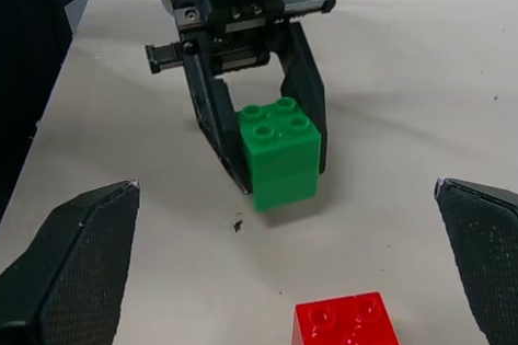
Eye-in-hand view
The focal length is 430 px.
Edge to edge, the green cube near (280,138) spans 3.1 centimeters.
